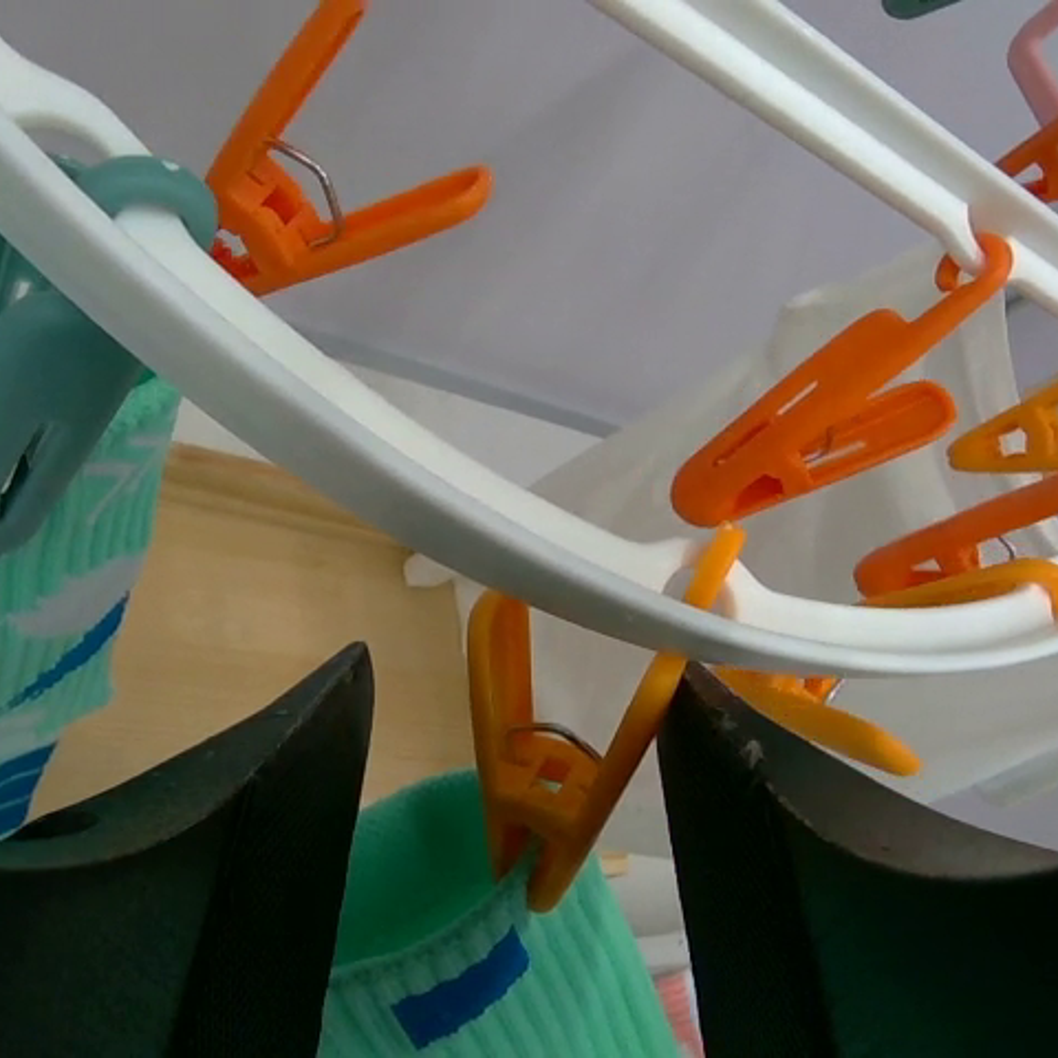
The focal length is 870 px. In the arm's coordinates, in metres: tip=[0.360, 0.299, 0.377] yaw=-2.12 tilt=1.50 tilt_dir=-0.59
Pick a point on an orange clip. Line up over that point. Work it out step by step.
Orange clip: at (823, 428)
Going straight down, the gripper lands at: (94, 955)
Error right in the picture ≈ 0.042 m
Error up in the picture ≈ 0.039 m
Picture right, in the arm's axes = (cos(yaw), sin(yaw)) = (cos(-2.12), sin(-2.12)) = (-0.522, -0.853)
Picture up, in the arm's axes = (-sin(yaw), cos(yaw)) = (0.853, -0.522)
Move = error right × picture right + error up × picture up = 0.042 × (-0.522, -0.853) + 0.039 × (0.853, -0.522) = (0.011, -0.056) m
Goal = tip + move = (0.360, 0.299) + (0.011, -0.056) = (0.371, 0.243) m
Length of the move = √(0.011² + (-0.056)²) = 0.057 m
Lined up before moving (within 0.02 m)? 0.057 ≥ 0.02, so no
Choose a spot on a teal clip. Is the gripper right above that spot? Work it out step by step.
Teal clip: at (34, 384)
Going straight down, the gripper lands at: (94, 955)
Error right in the picture ≈ -0.079 m
Error up in the picture ≈ 0.001 m
Picture right, in the arm's axes = (cos(yaw), sin(yaw)) = (cos(-2.12), sin(-2.12)) = (-0.522, -0.853)
Picture up, in the arm's axes = (-sin(yaw), cos(yaw)) = (0.853, -0.522)
Move = error right × picture right + error up × picture up = -0.079 × (-0.522, -0.853) + 0.001 × (0.853, -0.522) = (0.042, 0.067) m
Goal = tip + move = (0.360, 0.299) + (0.042, 0.067) = (0.402, 0.366) m
Length of the move = √(0.042² + 0.067²) = 0.079 m
Lined up (within 0.02 m)? 0.079 ≥ 0.02, so no
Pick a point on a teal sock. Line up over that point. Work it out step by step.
Teal sock: at (450, 970)
Going straight down, the gripper lands at: (94, 955)
Error right in the picture ≈ 0.013 m
Error up in the picture ≈ -0.044 m
Picture right, in the arm's axes = (cos(yaw), sin(yaw)) = (cos(-2.12), sin(-2.12)) = (-0.522, -0.853)
Picture up, in the arm's axes = (-sin(yaw), cos(yaw)) = (0.853, -0.522)
Move = error right × picture right + error up × picture up = 0.013 × (-0.522, -0.853) + (-0.044) × (0.853, -0.522) = (-0.044, 0.012) m
Goal = tip + move = (0.360, 0.299) + (-0.044, 0.012) = (0.316, 0.311) m
Length of the move = √((-0.044)² + 0.012²) = 0.046 m
Lined up before moving (within 0.02 m)? 0.046 ≥ 0.02, so no
